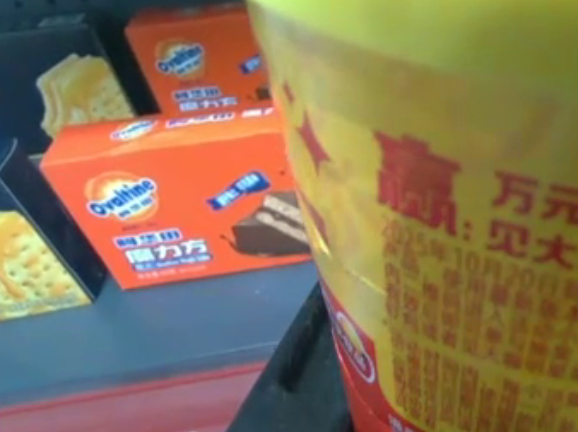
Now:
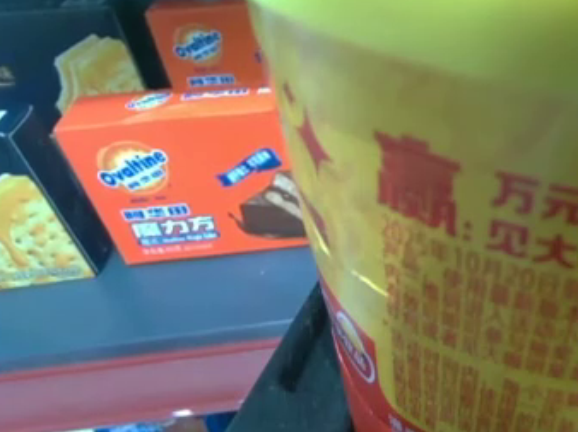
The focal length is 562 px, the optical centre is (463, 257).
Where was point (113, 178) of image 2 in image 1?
[103, 208]
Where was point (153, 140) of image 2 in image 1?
[140, 170]
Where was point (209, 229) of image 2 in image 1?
[202, 252]
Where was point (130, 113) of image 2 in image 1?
[116, 144]
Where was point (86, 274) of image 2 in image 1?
[82, 301]
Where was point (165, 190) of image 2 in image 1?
[155, 216]
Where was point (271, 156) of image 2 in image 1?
[259, 178]
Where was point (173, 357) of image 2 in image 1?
[174, 383]
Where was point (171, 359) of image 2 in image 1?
[172, 384]
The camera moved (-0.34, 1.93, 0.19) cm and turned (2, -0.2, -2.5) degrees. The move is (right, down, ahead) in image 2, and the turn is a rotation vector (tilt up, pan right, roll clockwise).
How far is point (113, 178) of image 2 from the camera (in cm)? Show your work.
Match in image 1: (103, 208)
Lens distortion: small
Without the rotation = (103, 208) rotated by (-2, 0.2, 2.5) degrees = (109, 212)
Shift in y = 212 − 178 = 34 px
Pixels from centre = 212 − 257 = -45 px
Depth = (focal length × move down − pixels from centre × move ahead) / shift = (562 × 1.93 − (-45) × 0.19) / 34 = (1084.66 − (-8.55)) / 34 = 1093.21 / 34 = 32.2 cm
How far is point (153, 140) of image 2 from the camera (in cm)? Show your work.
Match in image 1: (140, 170)
Lens distortion: small
Without the rotation = (140, 170) rotated by (-2, 0.2, 2.5) degrees = (148, 176)
Shift in y = 176 − 140 = 36 px
Pixels from centre = 176 − 257 = -81 px
Depth = (focal length × move down − pixels from centre × move ahead) / shift = (562 × 1.93 − (-81) × 0.19) / 36 = (1084.66 − (-15.39)) / 36 = 1100.05 / 36 = 30.6 cm
